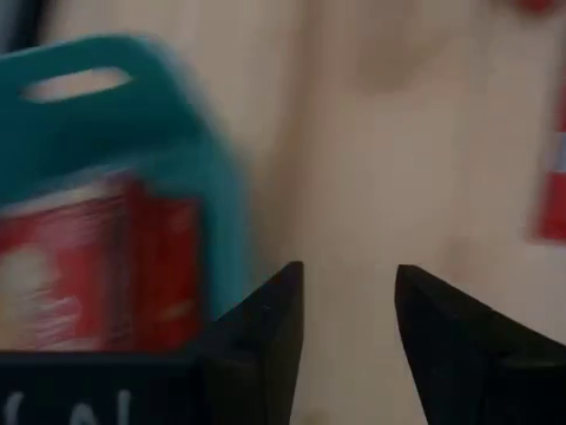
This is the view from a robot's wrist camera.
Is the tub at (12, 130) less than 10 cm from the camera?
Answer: No
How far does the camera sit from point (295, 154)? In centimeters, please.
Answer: 30.1 cm
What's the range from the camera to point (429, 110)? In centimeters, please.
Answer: 27.7 cm
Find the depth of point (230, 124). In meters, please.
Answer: 0.318 m
